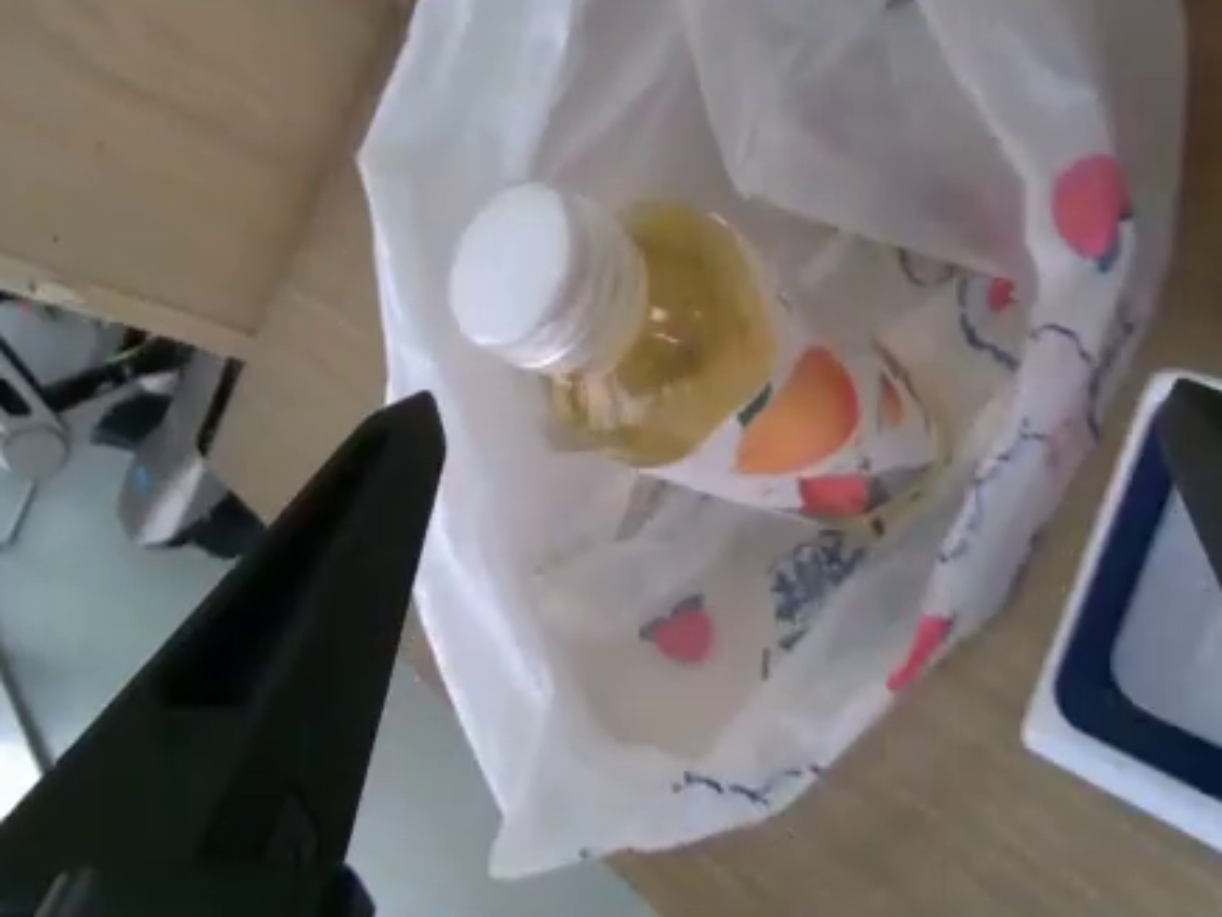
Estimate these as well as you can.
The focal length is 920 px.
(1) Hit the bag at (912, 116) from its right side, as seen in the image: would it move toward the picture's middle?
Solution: yes
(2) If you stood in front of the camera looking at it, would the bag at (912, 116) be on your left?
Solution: yes
